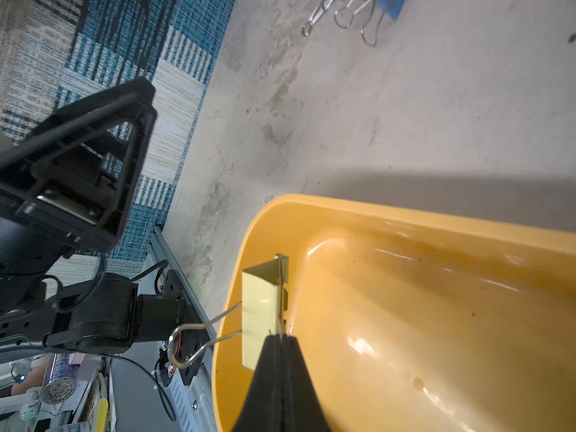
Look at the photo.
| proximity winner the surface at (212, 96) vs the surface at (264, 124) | The surface at (264, 124) |
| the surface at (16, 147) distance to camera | 12.1 cm |
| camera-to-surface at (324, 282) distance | 20.4 cm |
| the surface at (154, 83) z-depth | 55.4 cm |
